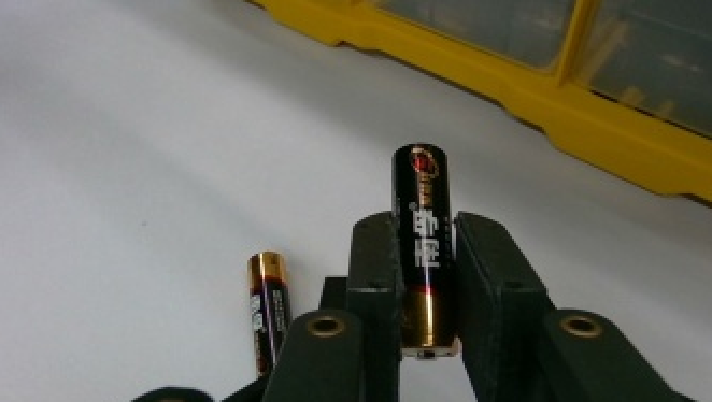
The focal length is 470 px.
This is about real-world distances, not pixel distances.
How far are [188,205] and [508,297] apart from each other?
174 millimetres

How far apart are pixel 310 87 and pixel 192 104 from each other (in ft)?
0.211

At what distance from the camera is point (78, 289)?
19.1 centimetres

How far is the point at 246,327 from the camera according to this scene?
172 mm

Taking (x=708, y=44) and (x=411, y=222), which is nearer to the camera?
(x=411, y=222)

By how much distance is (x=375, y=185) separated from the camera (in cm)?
20.9

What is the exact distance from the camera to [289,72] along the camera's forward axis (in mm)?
270

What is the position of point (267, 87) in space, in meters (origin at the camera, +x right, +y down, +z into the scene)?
(-0.048, -0.062, 0.263)

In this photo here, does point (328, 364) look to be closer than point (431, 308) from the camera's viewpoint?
Yes

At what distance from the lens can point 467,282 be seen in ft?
0.272

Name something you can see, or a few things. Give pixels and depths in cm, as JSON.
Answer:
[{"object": "loose battery", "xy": [267, 310], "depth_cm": 16.2}]

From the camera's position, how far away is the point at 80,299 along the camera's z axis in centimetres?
18.7

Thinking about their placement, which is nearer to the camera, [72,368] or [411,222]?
[411,222]

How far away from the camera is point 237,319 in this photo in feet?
0.573

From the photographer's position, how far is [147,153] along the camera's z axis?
0.238 metres

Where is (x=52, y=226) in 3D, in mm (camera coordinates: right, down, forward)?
(-134, 12, 214)

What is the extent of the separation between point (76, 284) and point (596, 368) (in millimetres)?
197

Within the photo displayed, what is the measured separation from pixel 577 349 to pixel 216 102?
236 mm
